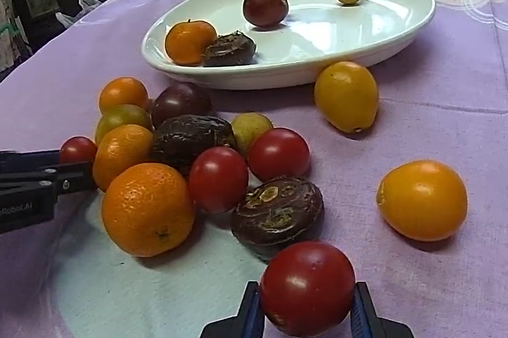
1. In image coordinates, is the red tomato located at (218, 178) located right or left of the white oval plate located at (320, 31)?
Left
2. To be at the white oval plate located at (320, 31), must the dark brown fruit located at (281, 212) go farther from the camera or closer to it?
Farther
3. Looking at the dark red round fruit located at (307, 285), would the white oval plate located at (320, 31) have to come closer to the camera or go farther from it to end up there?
Closer
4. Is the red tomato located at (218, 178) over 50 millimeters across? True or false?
False
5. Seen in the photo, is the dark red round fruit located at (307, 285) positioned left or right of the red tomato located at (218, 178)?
Right
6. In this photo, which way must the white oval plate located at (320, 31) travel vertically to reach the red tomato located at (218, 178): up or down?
Down
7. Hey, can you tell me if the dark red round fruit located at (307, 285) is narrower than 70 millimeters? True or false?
True
